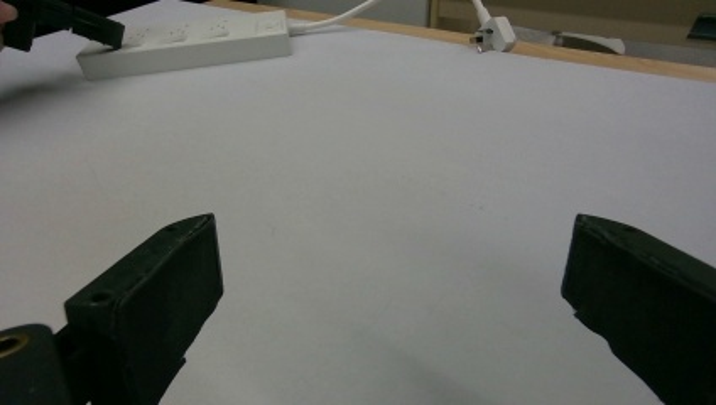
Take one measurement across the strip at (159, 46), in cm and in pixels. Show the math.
Real size ~ 20.9 cm
Opposite edges: (77, 57), (287, 31)
Size in pixels = sqrt((287 - 77)**2 + (57 - 31)**2) = 212 px
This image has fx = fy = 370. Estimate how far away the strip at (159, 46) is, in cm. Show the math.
Distance = focal length * real size / size in pixels = 370 * 20.9 / 212 = 36.5 cm
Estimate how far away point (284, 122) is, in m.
0.29
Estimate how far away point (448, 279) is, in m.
0.17
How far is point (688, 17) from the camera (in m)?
1.03
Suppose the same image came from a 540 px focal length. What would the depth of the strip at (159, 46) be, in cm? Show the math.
Distance = focal length * real size / size in pixels = 540 * 20.9 / 212 = 53.2 cm
